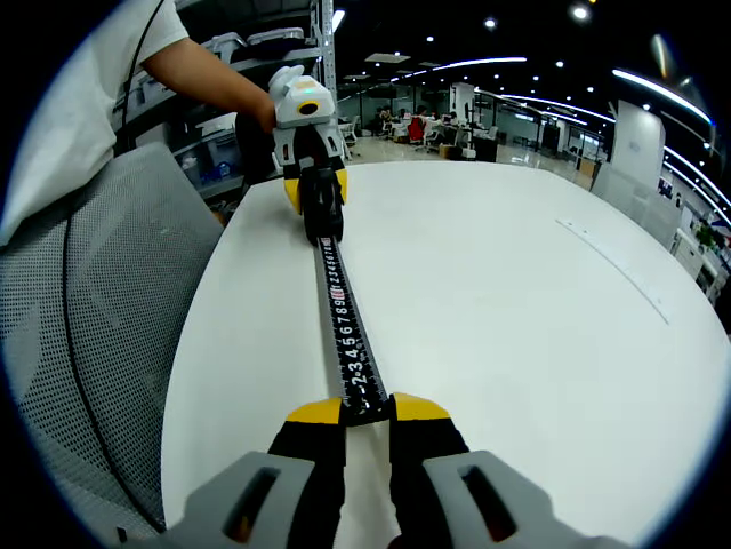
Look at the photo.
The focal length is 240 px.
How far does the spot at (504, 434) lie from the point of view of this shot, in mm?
109 millimeters
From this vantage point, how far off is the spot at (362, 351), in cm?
14.0 centimeters
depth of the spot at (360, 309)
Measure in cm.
19.8 centimeters
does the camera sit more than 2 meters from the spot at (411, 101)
yes
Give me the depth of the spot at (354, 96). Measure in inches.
184.6 inches
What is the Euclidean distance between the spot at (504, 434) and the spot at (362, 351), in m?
0.105 meters
